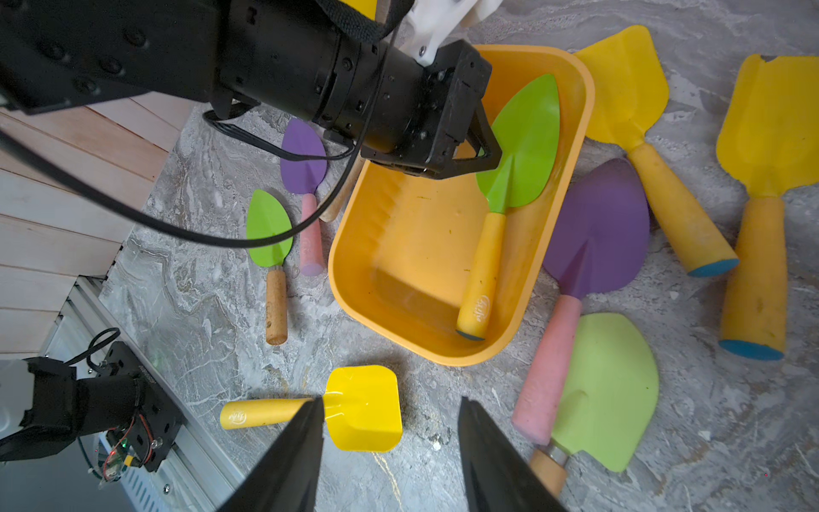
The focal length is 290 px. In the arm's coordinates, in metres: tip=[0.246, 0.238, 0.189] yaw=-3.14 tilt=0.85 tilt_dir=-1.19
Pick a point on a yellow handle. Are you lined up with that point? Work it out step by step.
Yellow handle: at (704, 251)
Where the gripper would land, going straight down: (473, 375)
Error right in the picture: about 0.160 m
Error up in the picture: about 0.080 m
Picture right, in the arm's axes = (cos(yaw), sin(yaw)) = (cos(-3.14), sin(-3.14)) = (-1.000, -0.002)
Picture up, in the arm's axes = (-sin(yaw), cos(yaw)) = (0.002, -1.000)
Move = error right * picture right + error up * picture up = 0.160 * (-1.000, -0.002) + 0.080 * (0.002, -1.000) = (-0.160, -0.080) m
Target = tip + move = (0.246, 0.238) + (-0.160, -0.080) = (0.086, 0.158) m
Distance to move = sqrt((-0.160)^2 + (-0.080)^2) = 0.179 m
Lined up (within 0.02 m)? 0.179 >= 0.02, so no
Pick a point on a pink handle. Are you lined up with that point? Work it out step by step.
Pink handle: at (538, 400)
Where the gripper would land, going straight down: (473, 375)
Error right in the picture: about 0.049 m
Error up in the picture: about -0.012 m
Picture right, in the arm's axes = (cos(yaw), sin(yaw)) = (cos(-3.14), sin(-3.14)) = (-1.000, -0.002)
Picture up, in the arm's axes = (-sin(yaw), cos(yaw)) = (0.002, -1.000)
Move = error right * picture right + error up * picture up = 0.049 * (-1.000, -0.002) + (-0.012) * (0.002, -1.000) = (-0.049, 0.012) m
Target = tip + move = (0.246, 0.238) + (-0.049, 0.012) = (0.197, 0.250) m
Distance to move = sqrt((-0.049)^2 + 0.012^2) = 0.050 m
Lined up (within 0.02 m)? 0.050 >= 0.02, so no
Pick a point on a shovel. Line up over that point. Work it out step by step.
Shovel: at (621, 59)
Where the gripper would land, going straight down: (473, 375)
Error right in the picture: about 0.148 m
Error up in the picture: about 0.247 m
Picture right, in the arm's axes = (cos(yaw), sin(yaw)) = (cos(-3.14), sin(-3.14)) = (-1.000, -0.002)
Picture up, in the arm's axes = (-sin(yaw), cos(yaw)) = (0.002, -1.000)
Move = error right * picture right + error up * picture up = 0.148 * (-1.000, -0.002) + 0.247 * (0.002, -1.000) = (-0.148, -0.247) m
Target = tip + move = (0.246, 0.238) + (-0.148, -0.247) = (0.098, -0.009) m
Distance to move = sqrt((-0.148)^2 + (-0.247)^2) = 0.288 m
Already lined up (within 0.02 m)? 0.288 >= 0.02, so no
